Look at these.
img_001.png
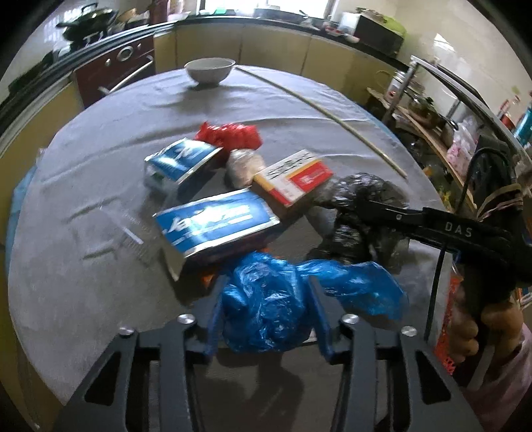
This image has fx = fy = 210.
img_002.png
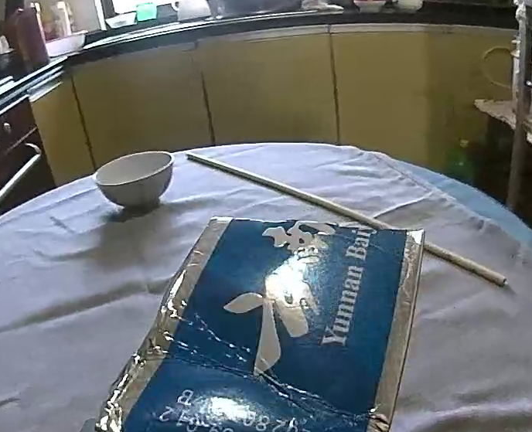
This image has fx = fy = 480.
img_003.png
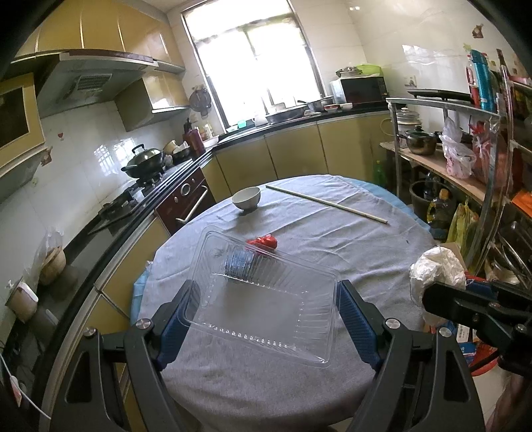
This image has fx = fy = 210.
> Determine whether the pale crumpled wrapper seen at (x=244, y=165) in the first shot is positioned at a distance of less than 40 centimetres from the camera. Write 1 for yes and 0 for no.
1
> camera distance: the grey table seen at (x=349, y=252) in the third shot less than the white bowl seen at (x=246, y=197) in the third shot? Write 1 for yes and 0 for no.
1
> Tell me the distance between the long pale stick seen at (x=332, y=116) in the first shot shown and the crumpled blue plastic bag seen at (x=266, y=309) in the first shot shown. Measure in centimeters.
41.9
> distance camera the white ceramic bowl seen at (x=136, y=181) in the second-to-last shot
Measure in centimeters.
60.4
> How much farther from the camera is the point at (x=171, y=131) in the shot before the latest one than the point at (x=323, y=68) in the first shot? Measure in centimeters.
53.0
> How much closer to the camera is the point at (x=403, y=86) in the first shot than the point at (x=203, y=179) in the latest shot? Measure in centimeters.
65.0
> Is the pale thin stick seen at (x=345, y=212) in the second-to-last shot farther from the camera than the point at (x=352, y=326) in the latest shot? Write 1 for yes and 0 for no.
1
